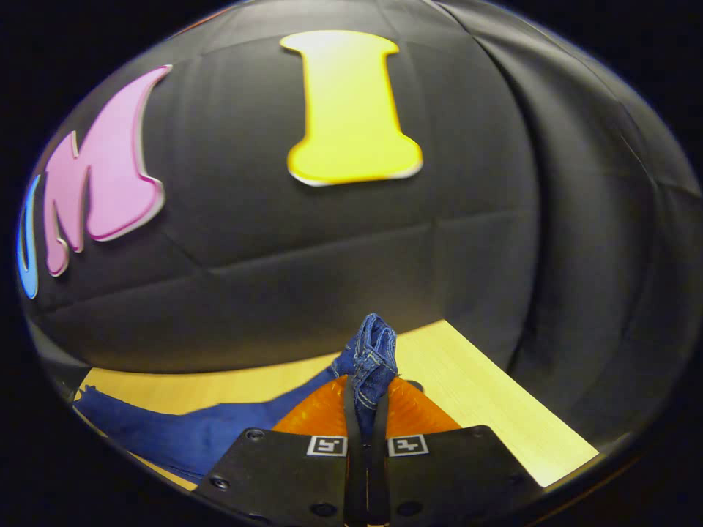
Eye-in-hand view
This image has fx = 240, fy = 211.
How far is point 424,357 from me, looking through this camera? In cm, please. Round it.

Looks like 40 cm.

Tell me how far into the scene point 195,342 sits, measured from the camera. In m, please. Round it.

Estimated at 0.33 m.

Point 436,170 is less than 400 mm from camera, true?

yes

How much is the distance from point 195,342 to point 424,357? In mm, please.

Estimated: 428 mm.

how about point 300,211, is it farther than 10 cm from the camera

yes

